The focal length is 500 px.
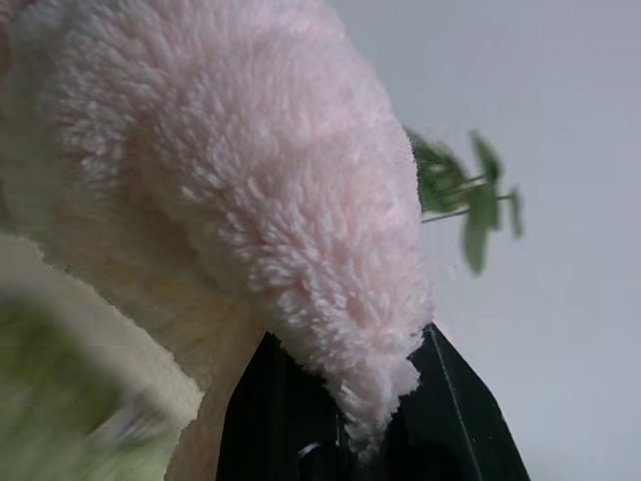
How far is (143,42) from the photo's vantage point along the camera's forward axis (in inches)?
2.77

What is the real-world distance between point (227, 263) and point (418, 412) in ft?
0.099

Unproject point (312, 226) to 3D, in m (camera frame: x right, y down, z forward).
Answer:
(-0.001, -0.002, 0.062)

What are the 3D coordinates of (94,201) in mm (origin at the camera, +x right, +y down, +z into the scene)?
(-37, -6, 80)

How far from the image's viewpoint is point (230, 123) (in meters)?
0.066

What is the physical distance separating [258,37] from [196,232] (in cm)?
3.1

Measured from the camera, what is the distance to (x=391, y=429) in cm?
6.3

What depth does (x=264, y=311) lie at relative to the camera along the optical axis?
62 millimetres

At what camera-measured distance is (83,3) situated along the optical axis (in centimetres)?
7.5

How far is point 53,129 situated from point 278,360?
0.050 metres

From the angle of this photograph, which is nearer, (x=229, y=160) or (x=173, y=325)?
(x=229, y=160)

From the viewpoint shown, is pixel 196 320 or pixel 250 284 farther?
pixel 196 320

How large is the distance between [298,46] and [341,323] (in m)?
0.042

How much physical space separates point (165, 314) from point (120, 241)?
0.070 ft

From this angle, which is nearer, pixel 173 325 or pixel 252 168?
pixel 252 168

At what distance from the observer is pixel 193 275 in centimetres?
8.0

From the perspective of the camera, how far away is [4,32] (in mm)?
89

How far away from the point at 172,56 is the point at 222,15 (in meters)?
0.010

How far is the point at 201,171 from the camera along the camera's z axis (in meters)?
0.065

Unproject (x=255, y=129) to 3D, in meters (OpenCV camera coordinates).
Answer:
(-0.009, -0.015, 0.066)

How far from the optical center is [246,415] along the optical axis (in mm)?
60
